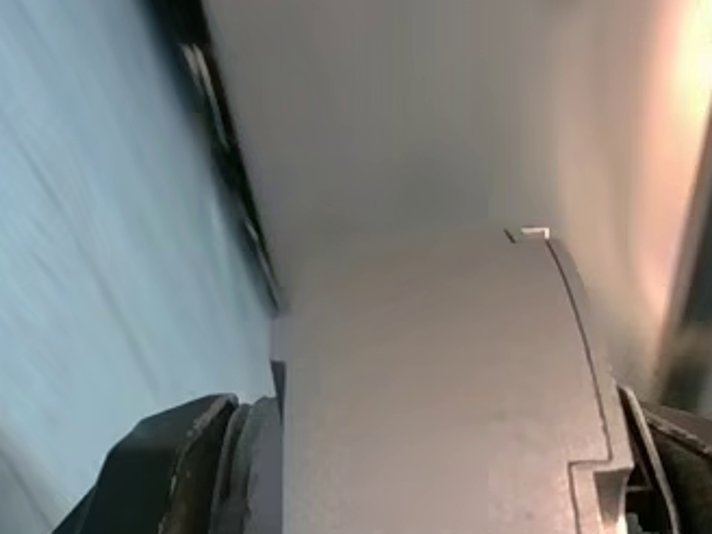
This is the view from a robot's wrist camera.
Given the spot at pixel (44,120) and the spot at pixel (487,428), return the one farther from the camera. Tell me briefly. The spot at pixel (44,120), it's more distant.
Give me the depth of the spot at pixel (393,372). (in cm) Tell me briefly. Somewhere near 7.5 cm.
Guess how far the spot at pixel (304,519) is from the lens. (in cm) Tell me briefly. Around 6.5 cm.
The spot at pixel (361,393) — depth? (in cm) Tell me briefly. The depth is 7.4 cm.
